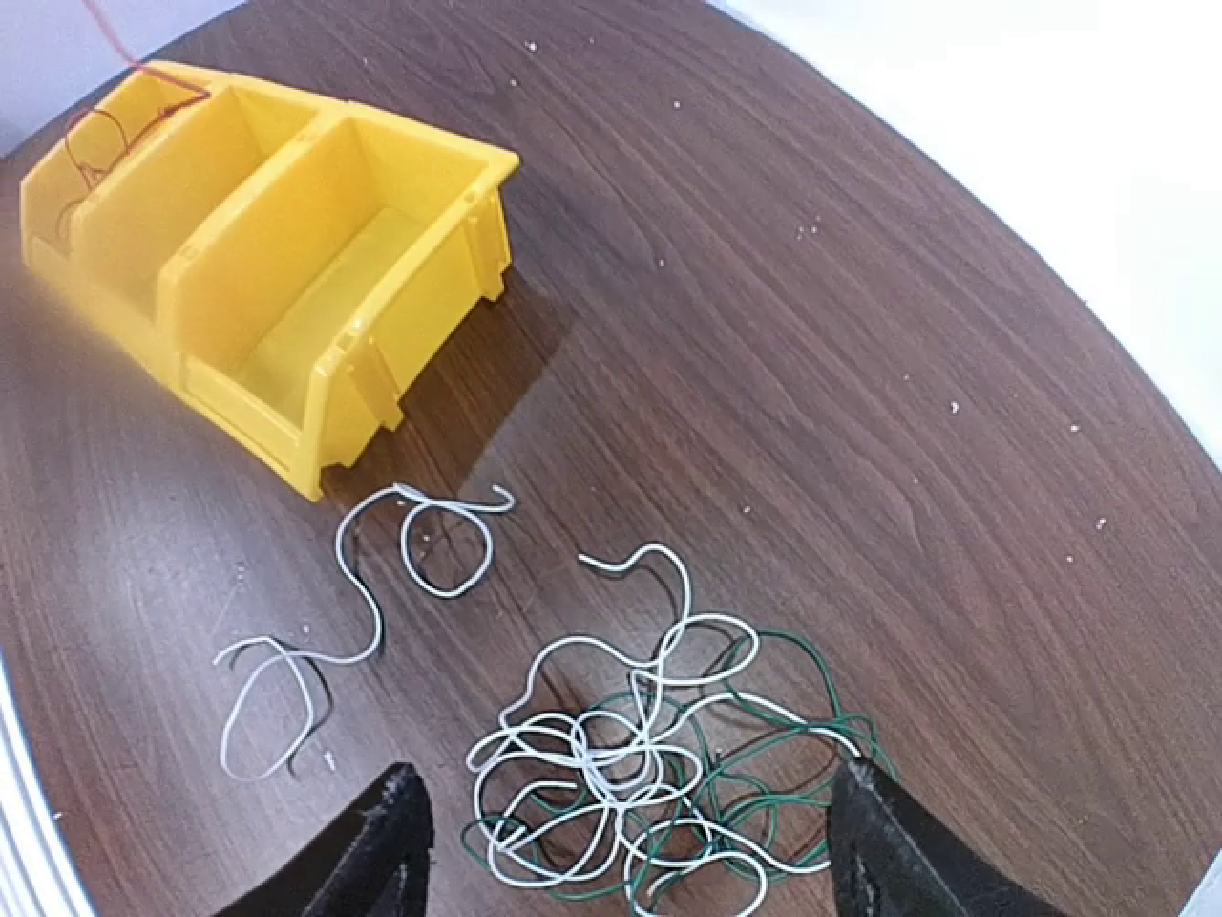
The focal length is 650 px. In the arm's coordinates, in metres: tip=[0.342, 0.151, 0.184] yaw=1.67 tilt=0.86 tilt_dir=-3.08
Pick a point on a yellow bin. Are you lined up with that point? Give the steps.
Yellow bin: at (287, 247)
Spot straight below the gripper: (612, 764)
Error right in the picture ≈ -0.175 m
Error up in the picture ≈ 0.247 m
Picture right, in the arm's axes = (cos(yaw), sin(yaw)) = (cos(1.67), sin(1.67)) = (-0.099, 0.995)
Picture up, in the arm's axes = (-sin(yaw), cos(yaw)) = (-0.995, -0.099)
Move = error right * picture right + error up * picture up = -0.175 * (-0.099, 0.995) + 0.247 * (-0.995, -0.099) = (-0.228, -0.199) m
Target = tip + move = (0.342, 0.151) + (-0.228, -0.199) = (0.114, -0.048) m
Length of the move = sqrt((-0.228)^2 + (-0.199)^2) = 0.303 m
Lined up (within 0.02 m)? 0.303 >= 0.02, so no
